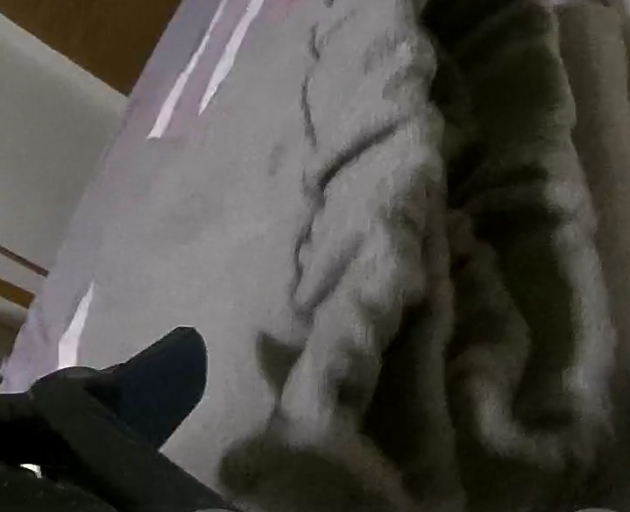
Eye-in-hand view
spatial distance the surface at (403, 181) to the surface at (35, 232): 2.414 meters
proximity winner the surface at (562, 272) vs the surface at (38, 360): the surface at (562, 272)
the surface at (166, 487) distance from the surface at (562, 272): 0.080 meters
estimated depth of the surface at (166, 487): 0.069 meters
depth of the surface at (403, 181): 0.115 meters
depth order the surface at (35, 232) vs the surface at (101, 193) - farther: the surface at (35, 232)
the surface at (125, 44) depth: 2.304 meters
